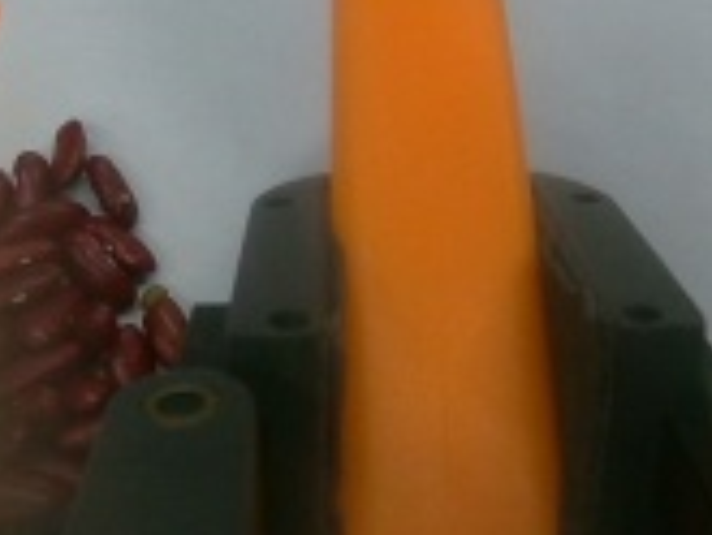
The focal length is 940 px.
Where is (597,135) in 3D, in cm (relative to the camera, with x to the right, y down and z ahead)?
(4.8, -2.6, 18.4)

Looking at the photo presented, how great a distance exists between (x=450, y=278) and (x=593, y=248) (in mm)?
14

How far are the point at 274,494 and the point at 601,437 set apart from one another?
0.027 m

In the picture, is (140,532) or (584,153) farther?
(584,153)

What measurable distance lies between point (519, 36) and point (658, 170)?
40 mm

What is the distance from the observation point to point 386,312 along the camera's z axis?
0.089 m

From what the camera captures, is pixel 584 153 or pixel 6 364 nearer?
pixel 6 364

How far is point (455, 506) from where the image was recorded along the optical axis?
0.267 ft

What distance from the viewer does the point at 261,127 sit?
0.183 meters

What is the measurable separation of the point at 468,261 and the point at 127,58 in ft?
0.401

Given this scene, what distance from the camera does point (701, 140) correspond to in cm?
18.5

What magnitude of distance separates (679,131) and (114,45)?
116 mm

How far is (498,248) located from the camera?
0.302ft

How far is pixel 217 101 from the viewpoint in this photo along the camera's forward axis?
0.185m

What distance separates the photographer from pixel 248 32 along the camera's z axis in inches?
7.61

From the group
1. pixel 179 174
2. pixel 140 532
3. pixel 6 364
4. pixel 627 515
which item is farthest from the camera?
pixel 179 174

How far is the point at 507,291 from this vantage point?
90 mm

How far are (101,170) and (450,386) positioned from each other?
110mm

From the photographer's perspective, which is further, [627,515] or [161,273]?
[161,273]

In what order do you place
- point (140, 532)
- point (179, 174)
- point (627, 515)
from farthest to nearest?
point (179, 174)
point (627, 515)
point (140, 532)

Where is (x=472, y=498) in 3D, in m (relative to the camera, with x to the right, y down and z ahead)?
(0.010, 0.020, 0.082)

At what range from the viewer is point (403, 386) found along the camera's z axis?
86 millimetres

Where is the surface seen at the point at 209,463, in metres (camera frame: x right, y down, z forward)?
(-0.010, 0.013, 0.065)
